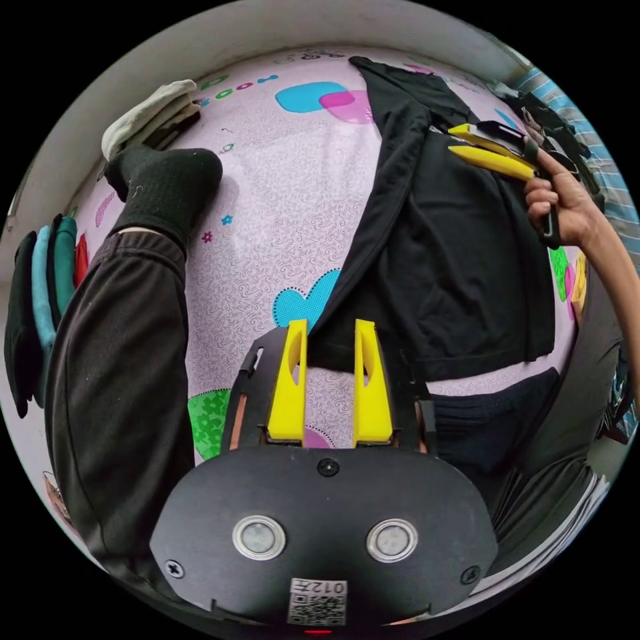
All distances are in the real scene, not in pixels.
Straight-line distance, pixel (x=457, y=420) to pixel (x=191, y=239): 43.6 centimetres.
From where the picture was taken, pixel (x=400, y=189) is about 18.7 centimetres away.
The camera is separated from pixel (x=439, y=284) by 20.0 centimetres.
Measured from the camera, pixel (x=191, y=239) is 20.2 centimetres away.
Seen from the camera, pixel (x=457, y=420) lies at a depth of 19.3 centimetres.
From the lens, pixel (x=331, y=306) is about 19.4 centimetres away.
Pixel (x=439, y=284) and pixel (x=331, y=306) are 13.7 centimetres apart.
